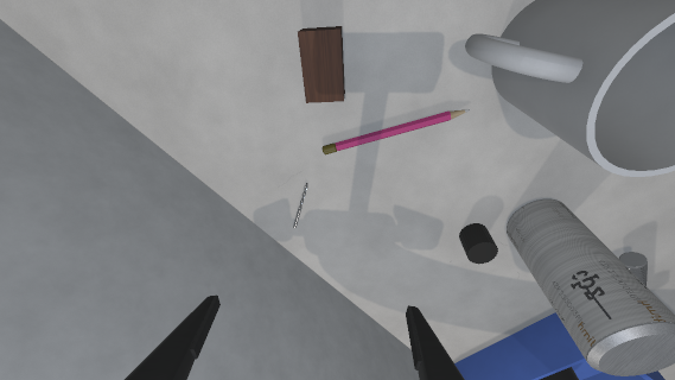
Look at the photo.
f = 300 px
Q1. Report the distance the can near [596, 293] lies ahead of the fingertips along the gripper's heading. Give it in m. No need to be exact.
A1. 0.04 m

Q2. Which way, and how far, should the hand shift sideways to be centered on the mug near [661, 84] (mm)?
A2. 176 mm right

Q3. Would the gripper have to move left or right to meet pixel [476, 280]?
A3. Right

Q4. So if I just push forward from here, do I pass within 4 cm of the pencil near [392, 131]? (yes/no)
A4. No

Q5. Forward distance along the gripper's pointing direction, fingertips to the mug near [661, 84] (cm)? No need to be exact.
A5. 8 cm

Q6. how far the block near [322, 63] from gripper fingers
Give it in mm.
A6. 147 mm

